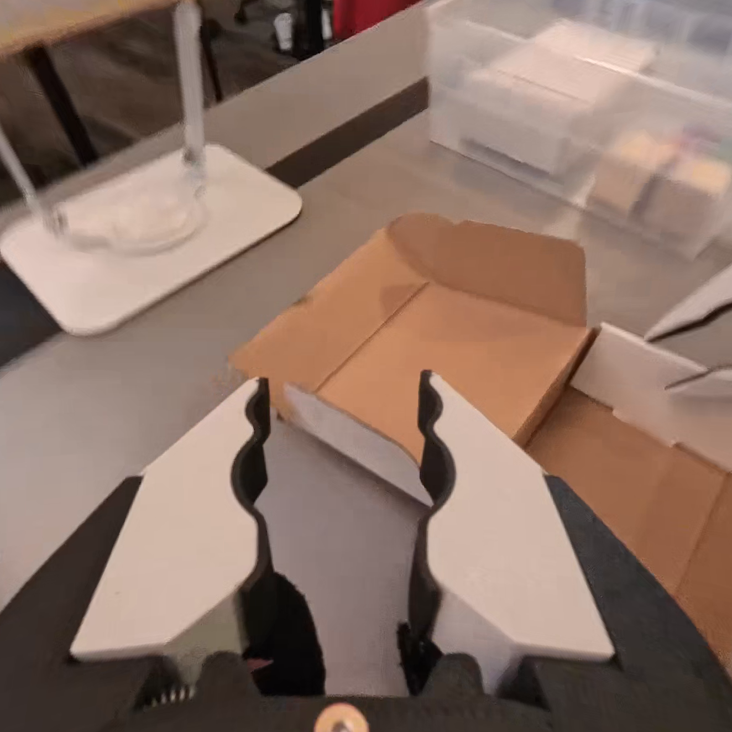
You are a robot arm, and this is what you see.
distance from camera to the spot at <693, 272> - 37.1 centimetres
lens-to-spot at <368, 701> distance - 4.7 centimetres
estimated depth of the spot at <489, 406> - 23.4 centimetres
